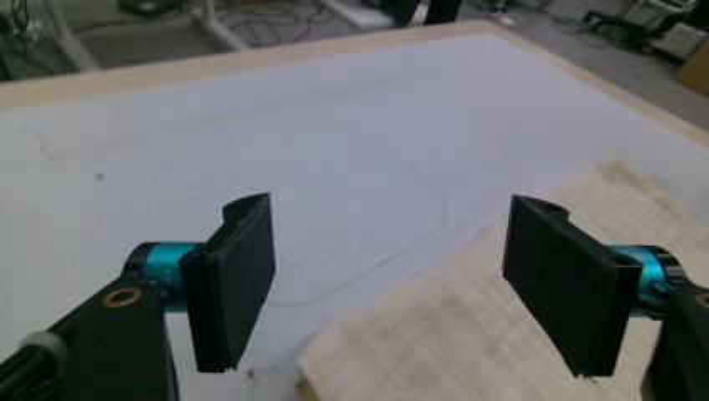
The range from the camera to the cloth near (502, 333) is 19 cm.
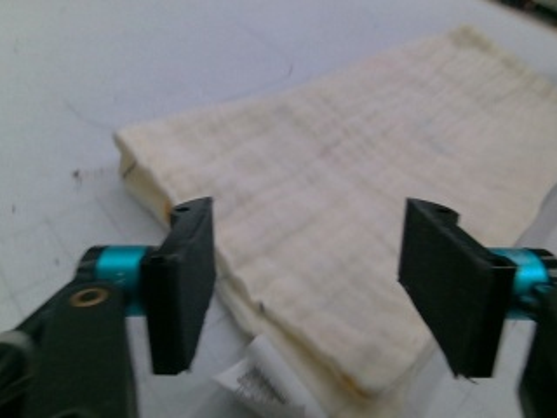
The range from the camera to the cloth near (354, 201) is 18 cm.
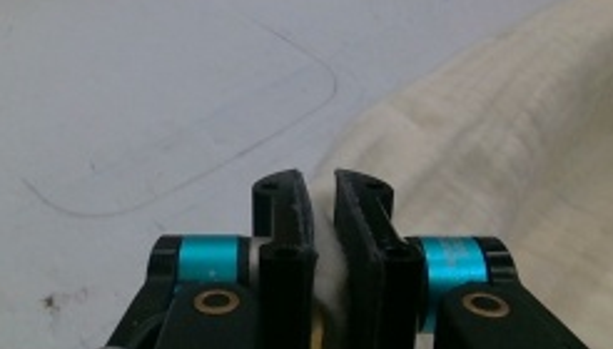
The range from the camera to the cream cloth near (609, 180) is 22 cm.
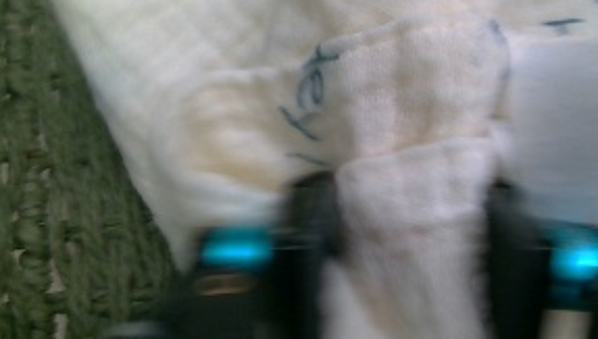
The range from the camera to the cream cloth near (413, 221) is 9 cm.
